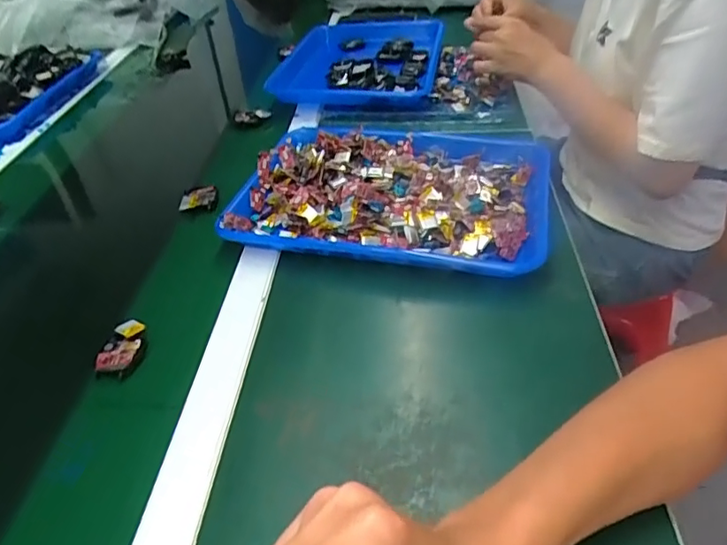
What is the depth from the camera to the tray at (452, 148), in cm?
63.8
